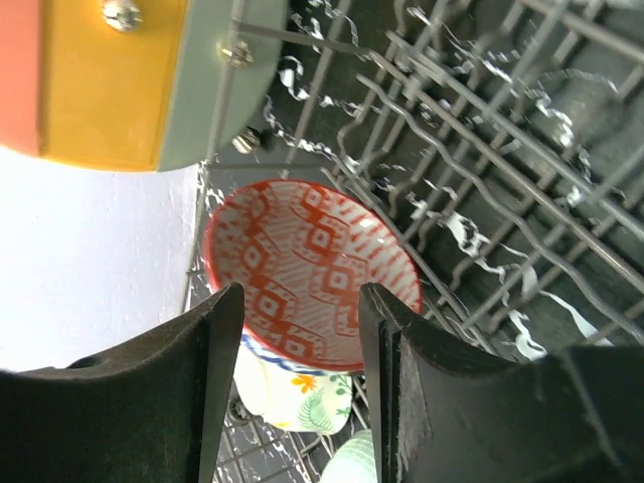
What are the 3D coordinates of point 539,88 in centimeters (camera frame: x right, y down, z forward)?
(9.3, -6.7, 16.8)

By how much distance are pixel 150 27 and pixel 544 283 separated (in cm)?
27.8

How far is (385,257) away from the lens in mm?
232

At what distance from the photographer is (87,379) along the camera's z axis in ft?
0.15

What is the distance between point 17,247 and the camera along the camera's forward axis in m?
0.48

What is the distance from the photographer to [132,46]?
25.8 centimetres

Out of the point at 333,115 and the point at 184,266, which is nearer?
the point at 333,115

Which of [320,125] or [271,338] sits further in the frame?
[320,125]

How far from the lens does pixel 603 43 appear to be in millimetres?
147

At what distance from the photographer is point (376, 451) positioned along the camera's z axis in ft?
0.36

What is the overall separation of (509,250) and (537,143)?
1.95 inches

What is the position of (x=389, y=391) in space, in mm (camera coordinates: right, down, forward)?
(16, 34, 91)

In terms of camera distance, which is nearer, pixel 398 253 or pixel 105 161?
pixel 398 253

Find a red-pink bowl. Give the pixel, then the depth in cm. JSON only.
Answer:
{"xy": [313, 267], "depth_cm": 22.6}

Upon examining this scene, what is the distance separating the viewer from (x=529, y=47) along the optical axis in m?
0.17

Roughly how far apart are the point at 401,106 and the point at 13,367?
25.24 inches

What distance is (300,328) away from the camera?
191mm

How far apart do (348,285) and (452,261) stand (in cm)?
5.8
